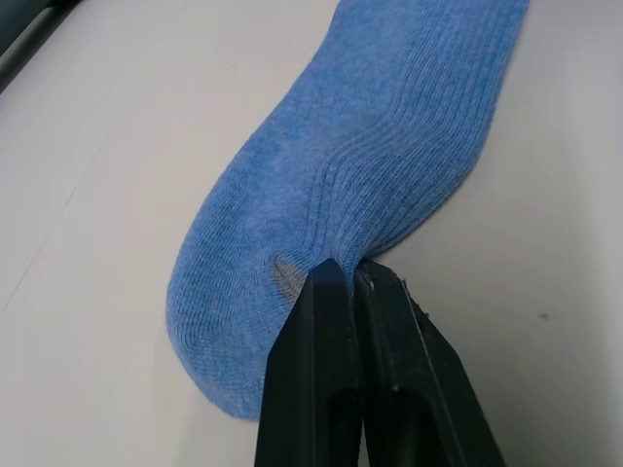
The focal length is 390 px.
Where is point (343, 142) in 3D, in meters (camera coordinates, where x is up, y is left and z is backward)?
(0.027, -0.010, -0.116)

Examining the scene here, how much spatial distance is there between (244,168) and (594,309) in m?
0.11

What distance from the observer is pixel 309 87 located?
14.5cm

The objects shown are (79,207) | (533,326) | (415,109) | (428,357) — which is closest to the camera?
(428,357)

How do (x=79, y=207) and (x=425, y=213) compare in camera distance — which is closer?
(x=425, y=213)

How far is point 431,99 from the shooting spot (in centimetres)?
11.5

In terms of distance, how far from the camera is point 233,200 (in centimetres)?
13.1

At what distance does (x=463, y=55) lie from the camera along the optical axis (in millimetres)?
117

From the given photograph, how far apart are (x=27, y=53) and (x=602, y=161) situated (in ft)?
1.54

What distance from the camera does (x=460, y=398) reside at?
58 millimetres

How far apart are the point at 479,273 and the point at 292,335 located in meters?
0.05

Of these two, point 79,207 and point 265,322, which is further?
point 79,207

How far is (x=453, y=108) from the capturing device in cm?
11.1

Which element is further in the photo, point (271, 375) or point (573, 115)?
point (573, 115)

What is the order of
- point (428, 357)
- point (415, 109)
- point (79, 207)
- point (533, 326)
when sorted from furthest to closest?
point (79, 207), point (415, 109), point (533, 326), point (428, 357)

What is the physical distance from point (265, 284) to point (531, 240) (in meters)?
0.07

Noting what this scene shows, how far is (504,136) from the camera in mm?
109

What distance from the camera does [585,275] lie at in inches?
3.40

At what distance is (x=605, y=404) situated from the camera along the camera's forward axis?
74 mm

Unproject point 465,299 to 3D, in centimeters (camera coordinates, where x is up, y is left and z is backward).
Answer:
(-1.6, -3.8, -9.3)

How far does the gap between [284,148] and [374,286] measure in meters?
0.07

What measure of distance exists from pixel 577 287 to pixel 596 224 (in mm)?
17

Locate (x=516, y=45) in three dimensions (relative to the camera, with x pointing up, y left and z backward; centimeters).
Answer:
(5.9, -6.6, -12.1)
